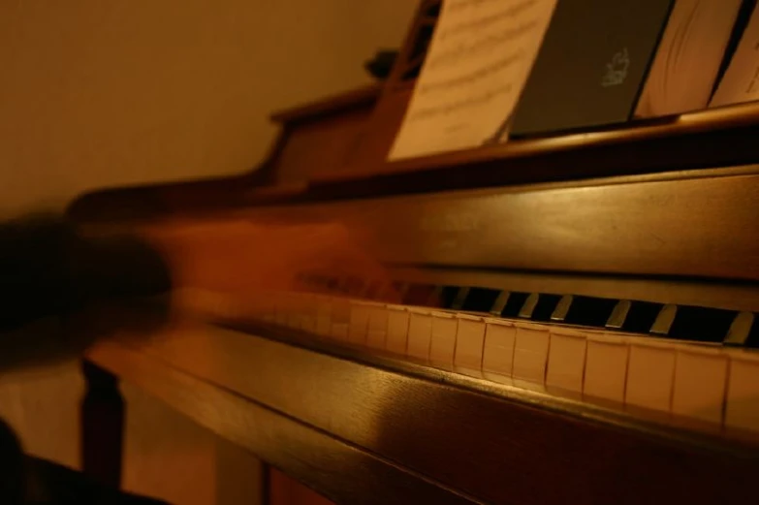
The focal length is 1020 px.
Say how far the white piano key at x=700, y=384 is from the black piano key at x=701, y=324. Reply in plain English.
The distance is about 94 millimeters.

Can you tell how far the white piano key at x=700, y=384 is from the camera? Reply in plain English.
The white piano key at x=700, y=384 sits about 315 millimeters away.

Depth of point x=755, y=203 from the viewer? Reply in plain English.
380 millimeters from the camera.

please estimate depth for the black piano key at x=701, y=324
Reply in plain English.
The depth is 404 millimeters.

